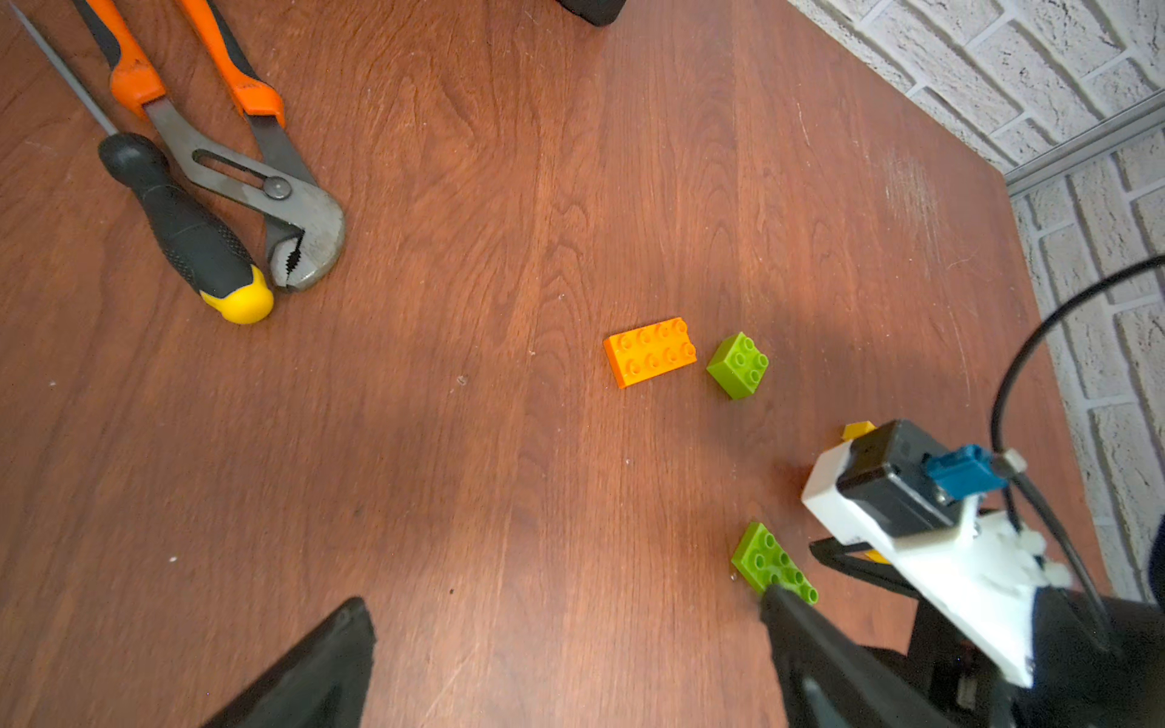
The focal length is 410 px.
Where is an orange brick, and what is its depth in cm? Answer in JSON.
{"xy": [653, 350], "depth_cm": 28.1}
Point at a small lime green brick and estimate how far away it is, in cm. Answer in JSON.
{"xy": [738, 365], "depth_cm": 29.3}
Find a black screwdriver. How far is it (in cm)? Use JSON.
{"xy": [208, 256], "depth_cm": 17.3}
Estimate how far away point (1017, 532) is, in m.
0.181
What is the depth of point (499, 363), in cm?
24.1
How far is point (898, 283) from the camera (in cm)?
44.5
